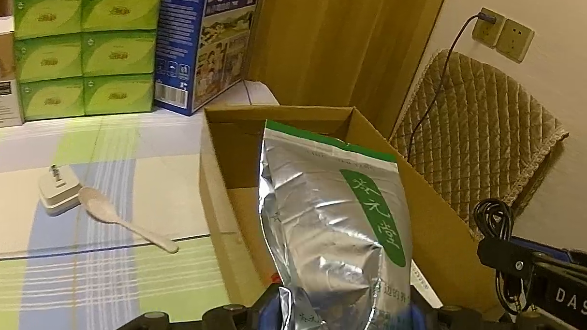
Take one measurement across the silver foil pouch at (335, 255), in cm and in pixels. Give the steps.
Real size ≈ 5.5 cm
Edges: (273, 257), (411, 254)
Apparent size = sqrt((411 - 273)^2 + (257 - 254)^2) = 138 px
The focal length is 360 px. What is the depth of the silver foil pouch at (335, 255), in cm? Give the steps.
Distance = focal length * real size / apparent size = 360 * 5.5 / 138 = 14.3 cm
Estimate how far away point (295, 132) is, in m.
0.181
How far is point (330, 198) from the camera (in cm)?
14.9
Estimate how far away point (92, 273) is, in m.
0.326
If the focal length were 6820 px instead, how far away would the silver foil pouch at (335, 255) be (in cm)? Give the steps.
Distance = focal length * real size / apparent size = 6820 * 5.5 / 138 = 271.8 cm
